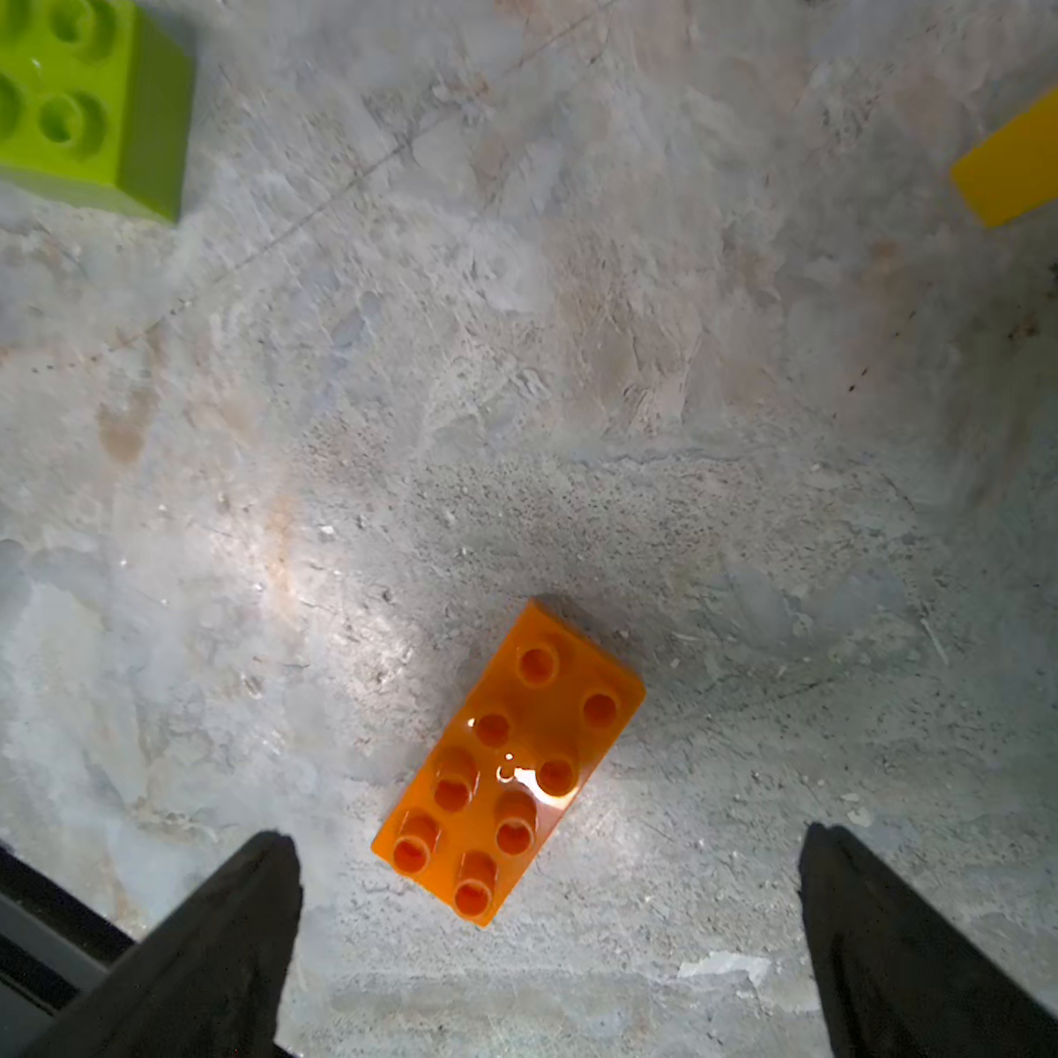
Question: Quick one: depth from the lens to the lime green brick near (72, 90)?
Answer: 11.0 cm

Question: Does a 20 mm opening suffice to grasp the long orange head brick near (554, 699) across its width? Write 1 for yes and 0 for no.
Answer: 0

